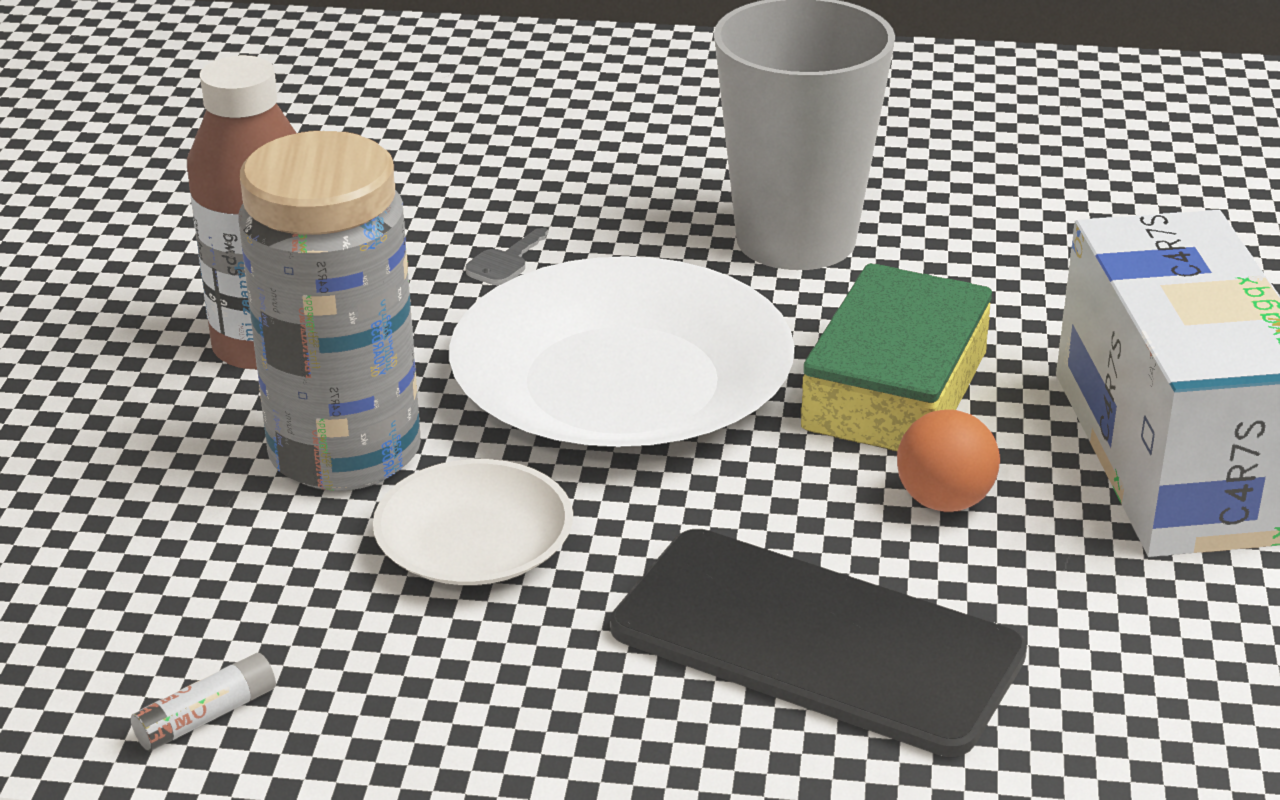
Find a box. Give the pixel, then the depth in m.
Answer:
(1177, 377), 0.807 m

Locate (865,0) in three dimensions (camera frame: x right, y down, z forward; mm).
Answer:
(130, -231, 1279)

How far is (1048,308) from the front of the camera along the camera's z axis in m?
0.99

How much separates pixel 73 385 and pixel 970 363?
0.38 metres

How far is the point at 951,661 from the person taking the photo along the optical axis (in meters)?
0.78

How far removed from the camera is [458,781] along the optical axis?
74.7 cm

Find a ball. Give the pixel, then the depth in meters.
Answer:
[948,460], 0.843 meters

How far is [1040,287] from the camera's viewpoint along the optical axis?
1005 millimetres

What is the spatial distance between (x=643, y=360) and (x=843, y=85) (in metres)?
0.15

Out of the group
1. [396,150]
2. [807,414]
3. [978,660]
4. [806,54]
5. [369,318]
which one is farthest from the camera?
[396,150]

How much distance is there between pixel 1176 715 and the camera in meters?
0.77

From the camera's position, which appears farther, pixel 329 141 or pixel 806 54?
pixel 806 54

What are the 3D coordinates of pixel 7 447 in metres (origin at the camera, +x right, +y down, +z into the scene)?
(-0.260, 0.020, 0.907)

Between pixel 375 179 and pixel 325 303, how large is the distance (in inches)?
1.98

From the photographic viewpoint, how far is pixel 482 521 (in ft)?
2.82

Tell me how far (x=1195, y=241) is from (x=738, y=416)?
0.20 meters

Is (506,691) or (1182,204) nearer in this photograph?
(506,691)

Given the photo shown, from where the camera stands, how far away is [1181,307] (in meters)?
0.85

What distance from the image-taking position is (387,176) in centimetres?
82.1
